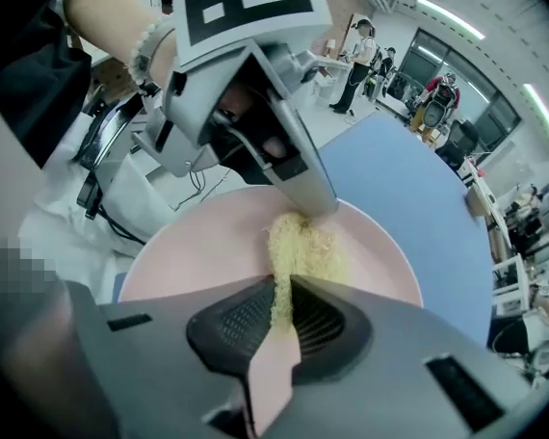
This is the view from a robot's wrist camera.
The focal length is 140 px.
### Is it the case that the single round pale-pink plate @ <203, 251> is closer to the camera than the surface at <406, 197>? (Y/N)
Y

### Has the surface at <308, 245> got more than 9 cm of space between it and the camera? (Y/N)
Y

